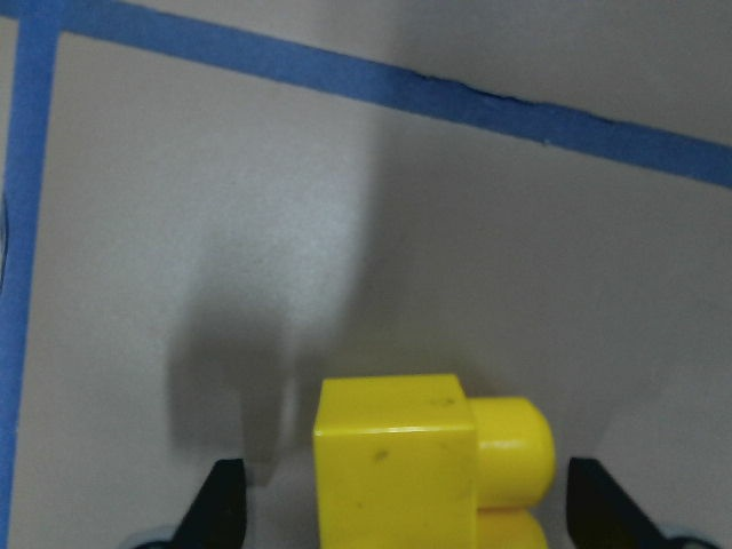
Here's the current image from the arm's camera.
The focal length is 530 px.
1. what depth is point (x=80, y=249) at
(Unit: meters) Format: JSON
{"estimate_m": 0.143}
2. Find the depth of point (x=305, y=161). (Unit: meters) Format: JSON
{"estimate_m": 0.139}
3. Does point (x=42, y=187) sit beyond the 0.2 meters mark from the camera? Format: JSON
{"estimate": false}
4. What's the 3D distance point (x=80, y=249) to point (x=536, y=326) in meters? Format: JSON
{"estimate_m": 0.127}
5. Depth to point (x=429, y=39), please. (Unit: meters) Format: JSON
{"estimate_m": 0.133}
